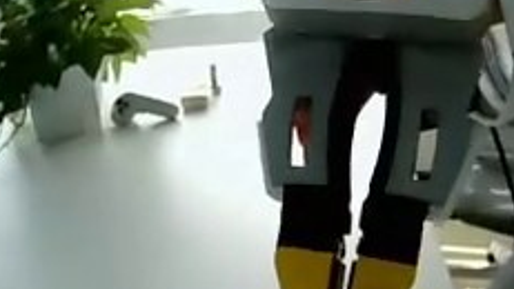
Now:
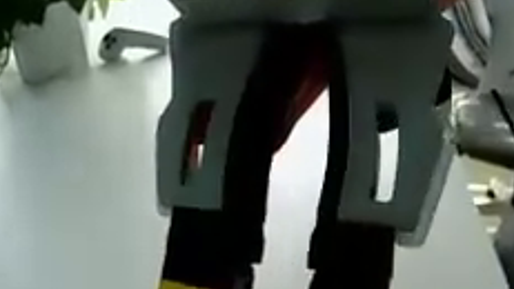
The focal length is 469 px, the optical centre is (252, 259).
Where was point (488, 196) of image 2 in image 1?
[486, 260]
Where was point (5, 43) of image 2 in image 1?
[22, 104]
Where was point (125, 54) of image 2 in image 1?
[136, 119]
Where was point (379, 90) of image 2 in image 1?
moved
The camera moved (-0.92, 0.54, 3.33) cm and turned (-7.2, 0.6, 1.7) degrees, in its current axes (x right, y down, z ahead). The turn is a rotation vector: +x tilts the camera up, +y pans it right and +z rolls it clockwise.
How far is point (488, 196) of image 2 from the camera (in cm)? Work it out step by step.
Same point in image 1: (486, 260)
Lens distortion: too large to triangulate
Depth by eye ≈ 148.6 cm
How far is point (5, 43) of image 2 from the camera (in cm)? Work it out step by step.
Same point in image 1: (22, 104)
Lens distortion: too large to triangulate
Depth by eye ≈ 56.1 cm
